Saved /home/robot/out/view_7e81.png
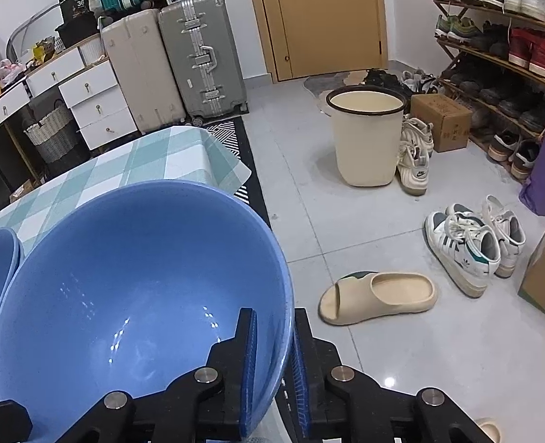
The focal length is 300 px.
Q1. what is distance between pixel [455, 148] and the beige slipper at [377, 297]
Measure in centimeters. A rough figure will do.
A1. 87cm

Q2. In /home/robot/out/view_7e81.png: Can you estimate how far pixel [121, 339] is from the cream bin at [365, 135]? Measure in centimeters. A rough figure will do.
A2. 83cm

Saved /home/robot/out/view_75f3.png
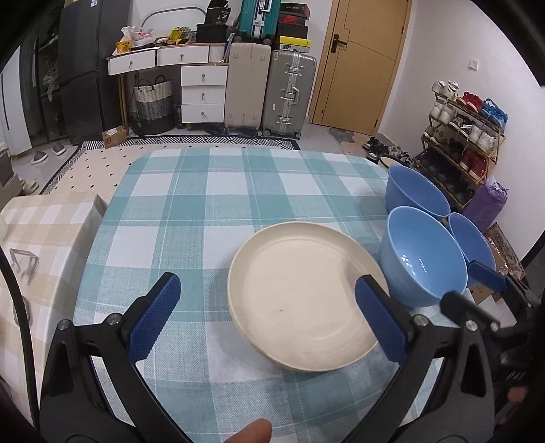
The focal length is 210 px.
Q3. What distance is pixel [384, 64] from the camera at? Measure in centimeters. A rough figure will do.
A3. 168cm

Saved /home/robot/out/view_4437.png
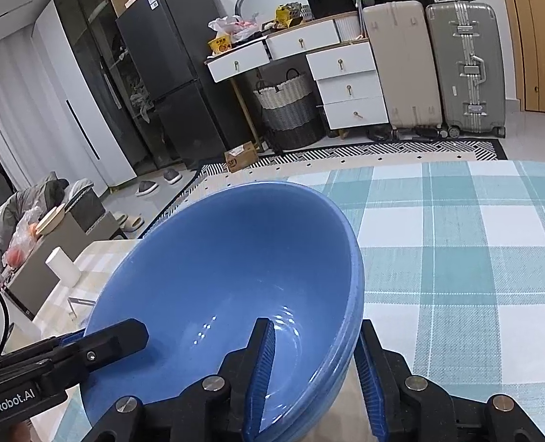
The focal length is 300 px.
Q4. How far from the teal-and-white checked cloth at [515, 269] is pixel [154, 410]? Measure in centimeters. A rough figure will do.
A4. 30cm

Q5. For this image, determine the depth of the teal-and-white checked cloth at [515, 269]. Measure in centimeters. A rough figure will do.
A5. 21cm

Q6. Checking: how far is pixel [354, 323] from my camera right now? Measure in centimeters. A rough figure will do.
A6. 9cm

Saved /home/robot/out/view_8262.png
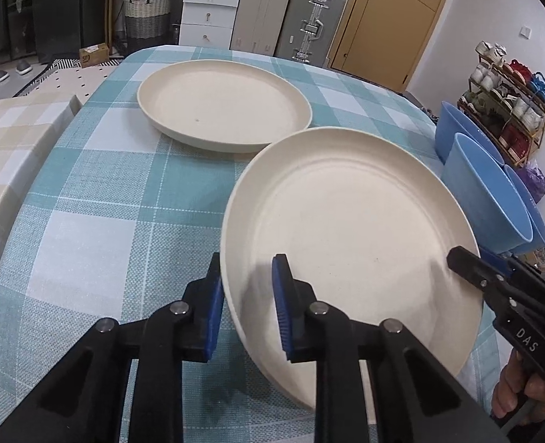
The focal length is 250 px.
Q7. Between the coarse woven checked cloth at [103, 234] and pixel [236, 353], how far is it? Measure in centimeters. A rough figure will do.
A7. 12cm

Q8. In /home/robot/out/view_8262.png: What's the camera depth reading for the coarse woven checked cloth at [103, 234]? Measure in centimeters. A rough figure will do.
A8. 14cm

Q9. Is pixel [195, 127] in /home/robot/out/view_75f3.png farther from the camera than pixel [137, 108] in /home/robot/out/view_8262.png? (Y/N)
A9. Y

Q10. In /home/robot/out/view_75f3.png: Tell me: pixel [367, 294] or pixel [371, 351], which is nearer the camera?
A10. pixel [367, 294]

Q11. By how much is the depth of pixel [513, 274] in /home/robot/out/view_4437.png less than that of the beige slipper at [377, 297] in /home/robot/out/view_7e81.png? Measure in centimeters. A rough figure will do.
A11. 39cm

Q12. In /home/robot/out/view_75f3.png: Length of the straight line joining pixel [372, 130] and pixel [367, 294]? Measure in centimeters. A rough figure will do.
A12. 283cm

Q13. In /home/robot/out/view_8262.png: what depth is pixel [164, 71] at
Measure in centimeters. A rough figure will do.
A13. 25cm

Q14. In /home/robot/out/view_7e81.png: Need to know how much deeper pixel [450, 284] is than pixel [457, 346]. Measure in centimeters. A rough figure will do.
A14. 12cm

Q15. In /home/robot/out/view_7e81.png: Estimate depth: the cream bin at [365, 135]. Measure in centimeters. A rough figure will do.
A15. 82cm

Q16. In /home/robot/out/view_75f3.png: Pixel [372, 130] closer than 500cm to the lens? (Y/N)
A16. Y

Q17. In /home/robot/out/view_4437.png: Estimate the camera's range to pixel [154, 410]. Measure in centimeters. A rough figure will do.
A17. 7cm

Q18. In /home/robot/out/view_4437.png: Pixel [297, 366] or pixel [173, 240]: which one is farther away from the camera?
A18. pixel [173, 240]

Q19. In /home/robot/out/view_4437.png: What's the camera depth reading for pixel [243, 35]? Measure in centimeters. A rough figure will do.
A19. 152cm

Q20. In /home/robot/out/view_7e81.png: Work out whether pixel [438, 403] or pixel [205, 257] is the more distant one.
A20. pixel [205, 257]

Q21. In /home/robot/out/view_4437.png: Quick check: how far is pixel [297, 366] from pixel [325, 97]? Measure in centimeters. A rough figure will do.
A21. 161cm

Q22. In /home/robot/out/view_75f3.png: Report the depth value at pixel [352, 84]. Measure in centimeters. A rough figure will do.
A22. 187cm

